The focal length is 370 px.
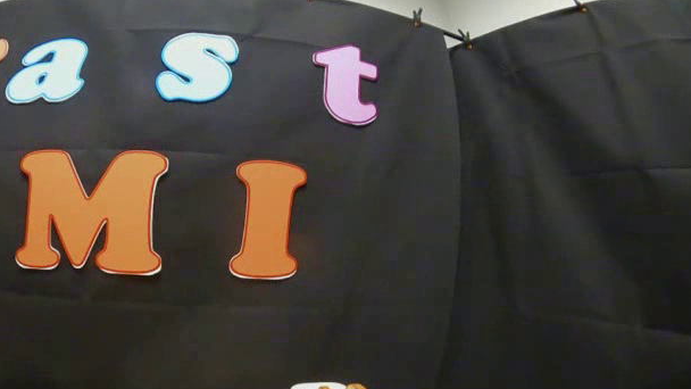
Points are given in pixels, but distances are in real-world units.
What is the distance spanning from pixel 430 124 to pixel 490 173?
23.3 centimetres

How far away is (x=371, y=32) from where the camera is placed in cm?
102.8

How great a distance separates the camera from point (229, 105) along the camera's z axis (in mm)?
819

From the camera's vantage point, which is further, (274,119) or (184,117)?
(274,119)

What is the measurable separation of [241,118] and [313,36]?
0.368m

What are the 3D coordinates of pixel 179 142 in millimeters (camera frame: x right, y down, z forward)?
(-370, -149, 760)

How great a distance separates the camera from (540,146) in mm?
816

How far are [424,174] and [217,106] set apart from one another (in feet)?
1.877

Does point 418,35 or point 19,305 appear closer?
point 19,305

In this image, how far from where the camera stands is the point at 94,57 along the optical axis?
0.709 meters

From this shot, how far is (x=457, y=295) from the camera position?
93.4 centimetres

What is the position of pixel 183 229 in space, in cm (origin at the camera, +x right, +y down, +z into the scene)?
(-35.4, 7.8, 73.2)

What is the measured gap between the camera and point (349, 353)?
2.731 ft

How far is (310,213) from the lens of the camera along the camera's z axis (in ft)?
2.786

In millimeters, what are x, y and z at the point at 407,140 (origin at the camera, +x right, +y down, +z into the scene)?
(174, -173, 989)

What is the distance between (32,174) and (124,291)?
402mm

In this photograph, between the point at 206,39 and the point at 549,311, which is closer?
the point at 549,311

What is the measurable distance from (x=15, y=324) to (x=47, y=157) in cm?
47.3

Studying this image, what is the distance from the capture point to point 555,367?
62.4 centimetres

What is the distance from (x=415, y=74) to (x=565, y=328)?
86.8cm

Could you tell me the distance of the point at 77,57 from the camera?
691mm
